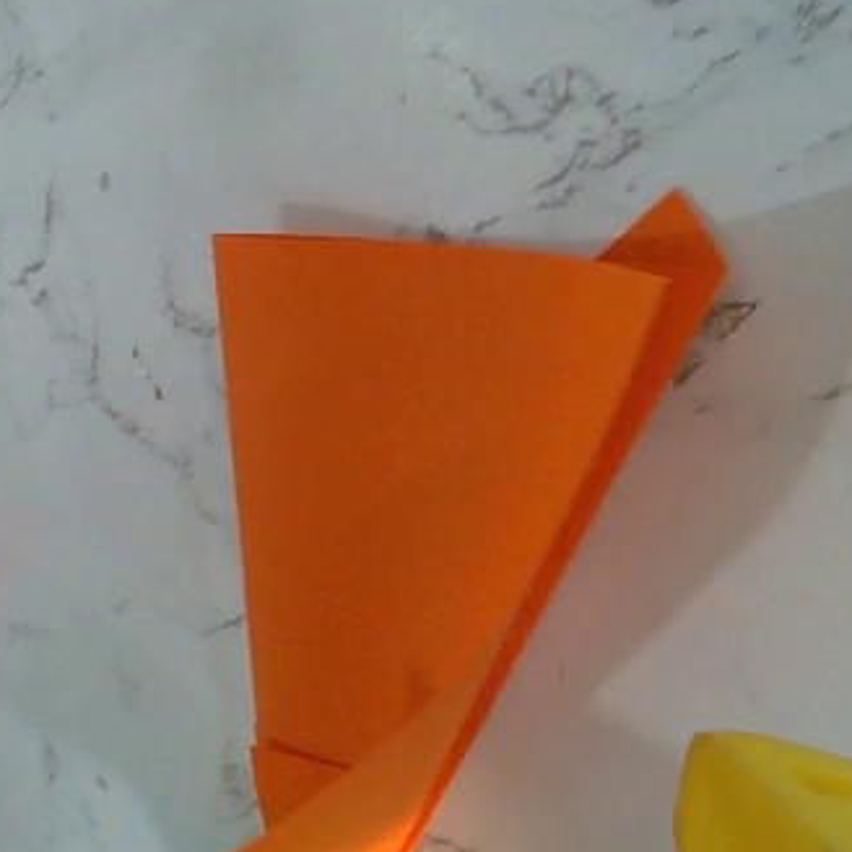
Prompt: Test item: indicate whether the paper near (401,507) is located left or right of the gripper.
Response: right

